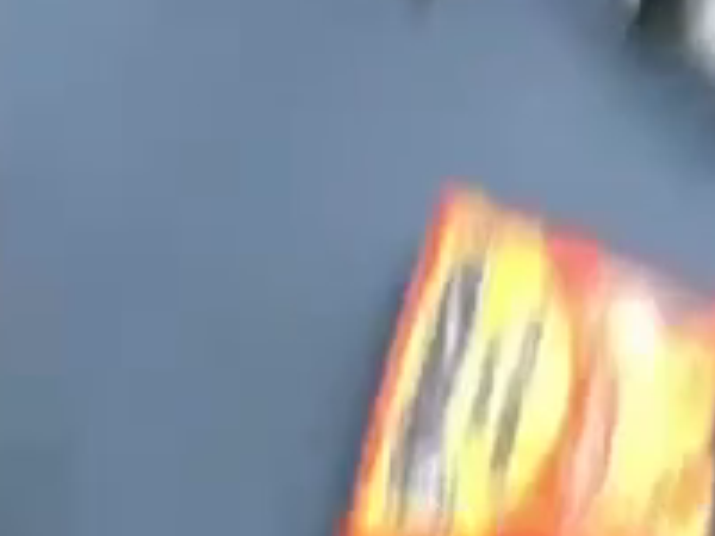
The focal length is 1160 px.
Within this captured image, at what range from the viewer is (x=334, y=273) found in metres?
0.380

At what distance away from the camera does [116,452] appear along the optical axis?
1.059ft

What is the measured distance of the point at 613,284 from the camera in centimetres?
36.8

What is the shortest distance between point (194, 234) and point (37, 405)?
78 mm

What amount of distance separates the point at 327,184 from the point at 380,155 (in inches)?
1.04

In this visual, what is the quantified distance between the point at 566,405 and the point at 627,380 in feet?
0.082

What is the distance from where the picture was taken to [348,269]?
383 mm

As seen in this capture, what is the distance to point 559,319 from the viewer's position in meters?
0.351

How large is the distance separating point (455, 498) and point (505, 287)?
0.075 meters

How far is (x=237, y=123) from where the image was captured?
406 millimetres

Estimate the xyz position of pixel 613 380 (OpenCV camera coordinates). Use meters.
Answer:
(0.077, 0.034, 0.343)

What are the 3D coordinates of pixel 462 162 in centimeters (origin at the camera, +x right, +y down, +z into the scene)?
(3.9, -3.7, 42.7)

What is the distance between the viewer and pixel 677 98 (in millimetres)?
487

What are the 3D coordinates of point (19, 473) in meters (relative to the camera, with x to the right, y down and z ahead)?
(-0.089, 0.055, 0.312)

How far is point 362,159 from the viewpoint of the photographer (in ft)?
1.357

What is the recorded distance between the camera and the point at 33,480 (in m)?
0.312
